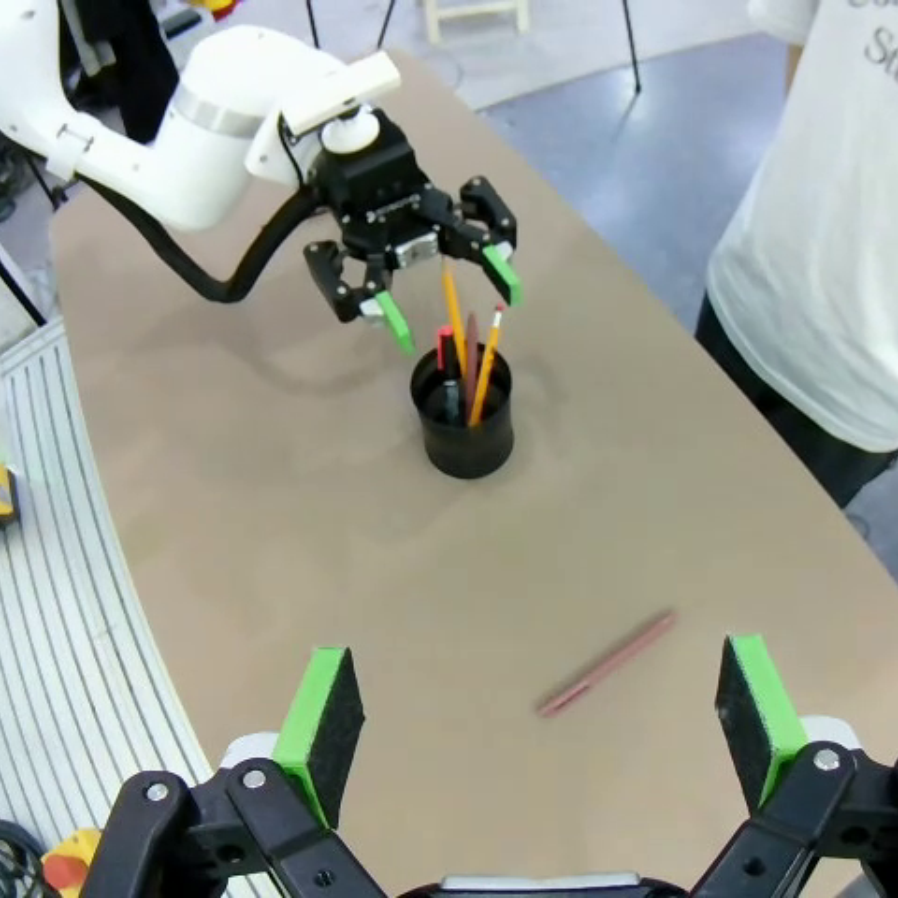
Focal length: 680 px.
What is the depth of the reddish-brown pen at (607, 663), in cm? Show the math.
Physical size ≈ 13.9 cm
Endpoints: (541, 713), (676, 612)
Apparent size = √((676 − 541)² + (713 − 612)²) = 169 px
Depth = focal length × physical size / apparent size = 680 × 13.9 / 169 = 55.9 cm
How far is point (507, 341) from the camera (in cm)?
67.1
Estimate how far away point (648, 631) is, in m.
0.55
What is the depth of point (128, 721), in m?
0.63
